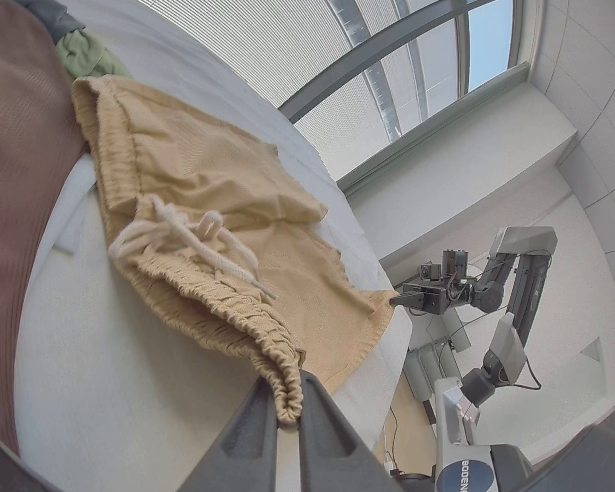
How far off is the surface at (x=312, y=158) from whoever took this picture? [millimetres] Somewhere near 1145mm.
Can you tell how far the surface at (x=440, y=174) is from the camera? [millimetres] 1916mm or so.
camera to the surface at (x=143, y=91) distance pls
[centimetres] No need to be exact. Around 18cm.
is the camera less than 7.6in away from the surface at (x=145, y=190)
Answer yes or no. Yes
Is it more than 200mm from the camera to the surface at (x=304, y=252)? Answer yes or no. Yes
